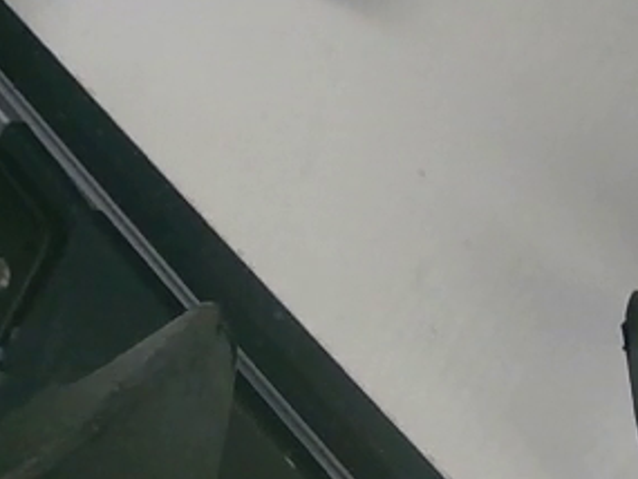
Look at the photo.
Q: Determine whether point 363,148 is located at a distance greater than 50 cm from the camera. True or false?
A: False.
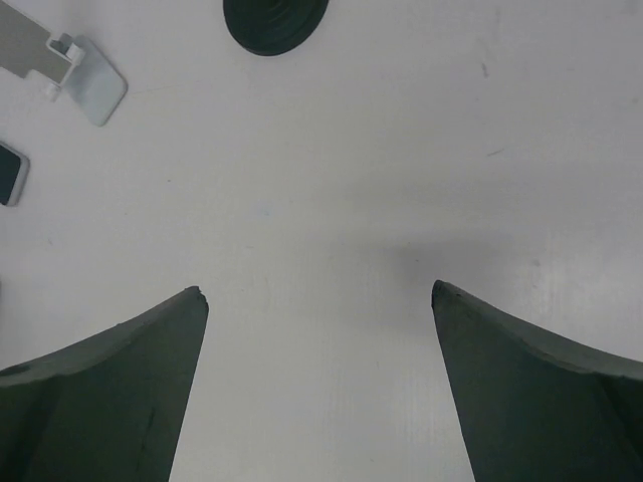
Q: Determine whether point 488,414 is located at a distance greater than 5.3 cm from the camera. True or false?
A: True.
